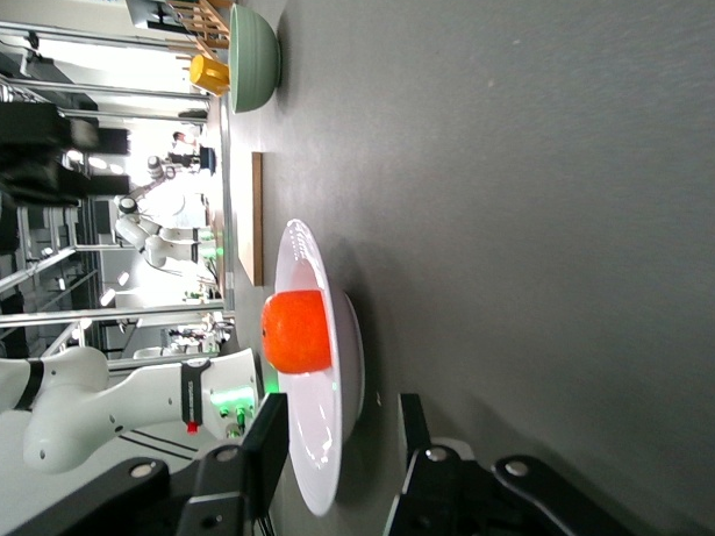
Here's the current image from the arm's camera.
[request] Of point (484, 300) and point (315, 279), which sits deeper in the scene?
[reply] Point (315, 279).
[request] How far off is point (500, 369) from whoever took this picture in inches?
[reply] Around 6.8 inches.
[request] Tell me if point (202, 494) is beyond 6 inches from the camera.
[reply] No.
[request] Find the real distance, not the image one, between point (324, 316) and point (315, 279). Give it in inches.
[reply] Around 2.2 inches.
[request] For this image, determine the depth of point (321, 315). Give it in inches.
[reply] Around 12.8 inches.
